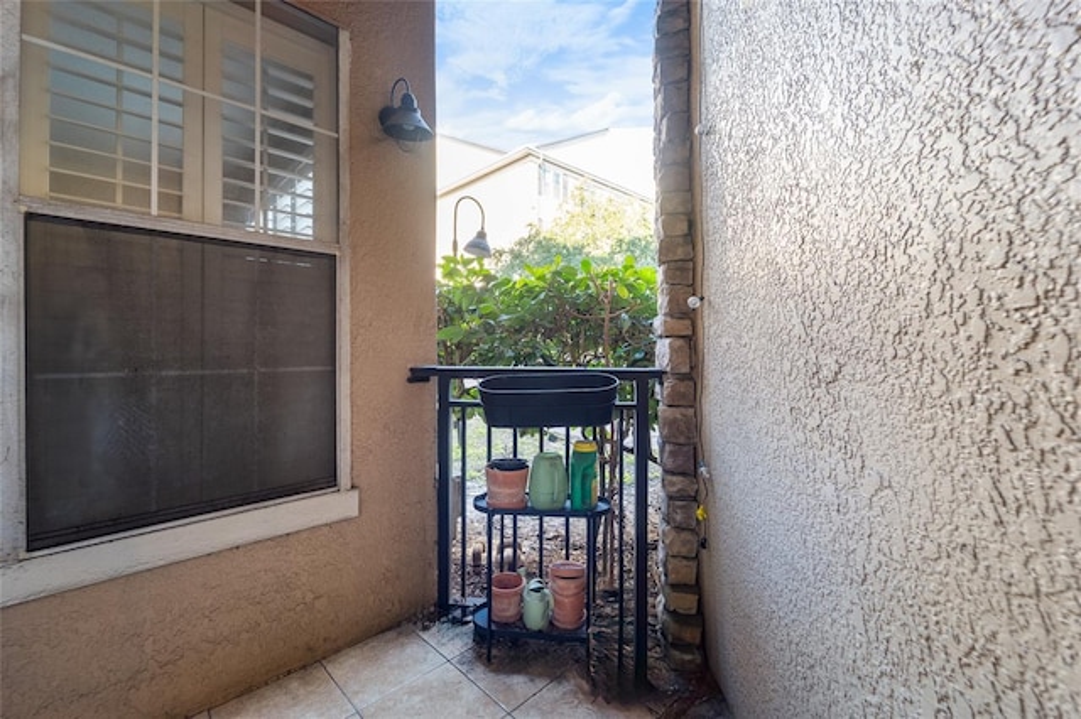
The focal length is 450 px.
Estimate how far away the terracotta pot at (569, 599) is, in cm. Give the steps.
Edge pixels: (567, 560), (566, 630)
Real size ≈ 26.4 cm
Apparent size = sqrt((567 - 566)^2 + (630 - 560)^2) = 70 px
Distance = focal length * real size / apparent size = 450 * 26.4 / 70 = 169.7 cm
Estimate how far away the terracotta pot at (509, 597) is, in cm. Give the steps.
Edge pixels: (508, 571), (506, 624)
Real size ≈ 20.1 cm
Apparent size = sqrt((508 - 506)^2 + (624 - 571)^2) = 53 px
Distance = focal length * real size / apparent size = 450 * 20.1 / 53 = 170.7 cm
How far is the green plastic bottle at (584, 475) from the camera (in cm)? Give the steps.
Edge pixels: (583, 439), (583, 510)
Real size ≈ 25.9 cm
Apparent size = 510 - 439 = 71 px
Distance = focal length * real size / apparent size = 450 * 25.9 / 71 = 164.2 cm
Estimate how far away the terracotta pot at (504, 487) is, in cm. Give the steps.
Edge pixels: (507, 457), (507, 510)
Real size ≈ 19.4 cm
Apparent size = 510 - 457 = 53 px
Distance = focal length * real size / apparent size = 450 * 19.4 / 53 = 164.7 cm
